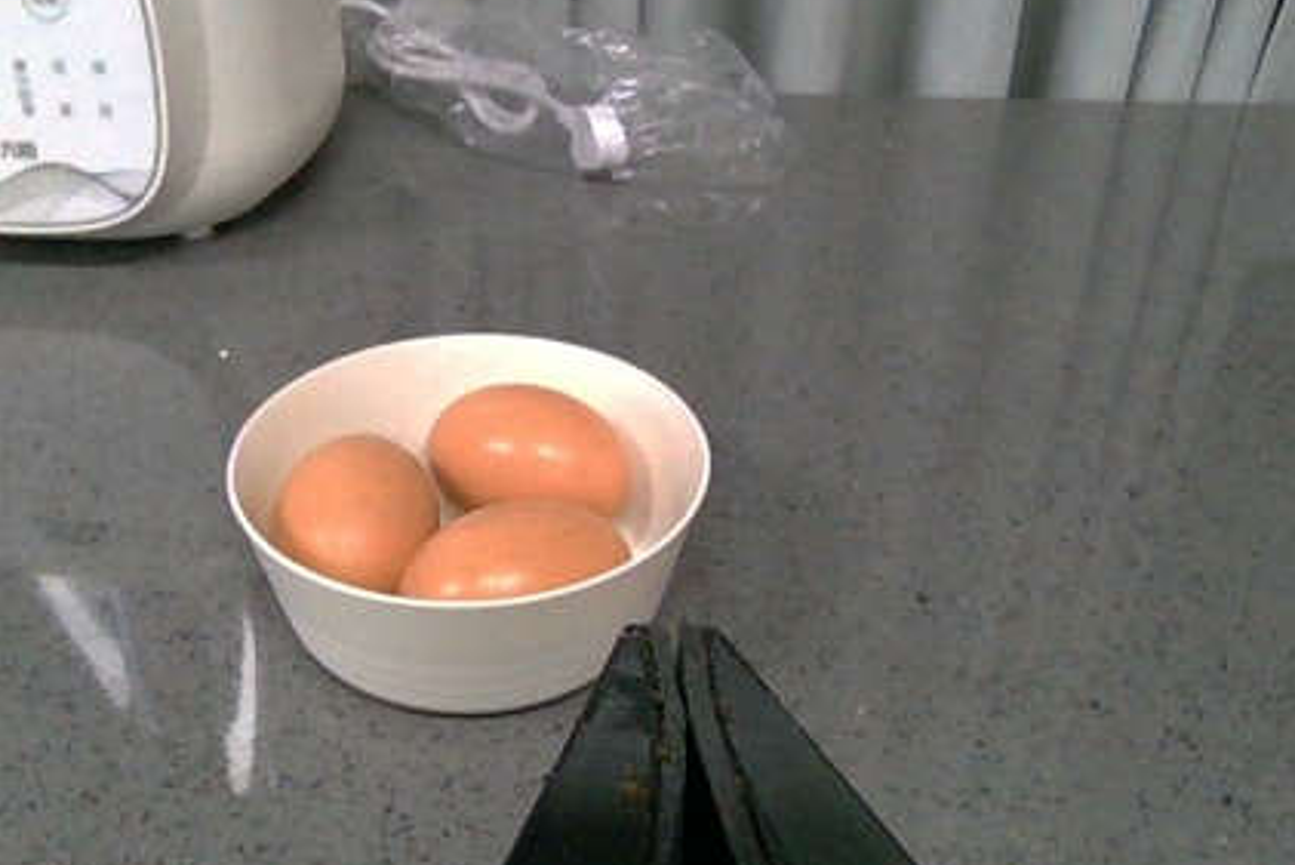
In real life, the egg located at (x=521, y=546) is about 5.0 centimetres long.
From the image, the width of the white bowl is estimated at 11.0 centimetres.
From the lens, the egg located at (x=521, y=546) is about 28.0 centimetres away.
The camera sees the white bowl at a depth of 27.2 centimetres.
